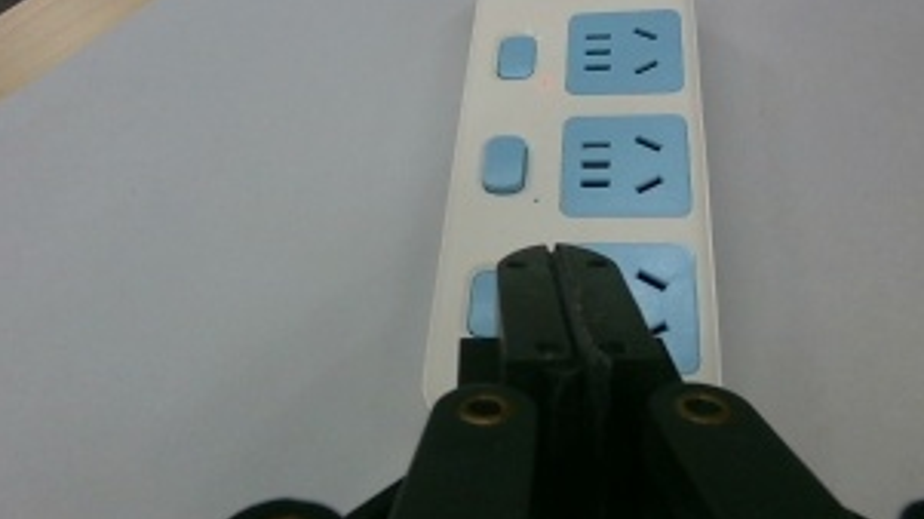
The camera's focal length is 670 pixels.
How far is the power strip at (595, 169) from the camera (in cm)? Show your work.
Physical size ≈ 7.0 cm
Edge pixels: (452, 180), (703, 162)
Size in the image = √((703 − 452)² + (180 − 162)²) = 252 px
Depth = focal length × physical size ÷ size in the image = 670 × 7.0 ÷ 252 = 18.6 cm
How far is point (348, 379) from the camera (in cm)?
19.5
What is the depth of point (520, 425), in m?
0.070
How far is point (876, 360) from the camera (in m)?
0.177
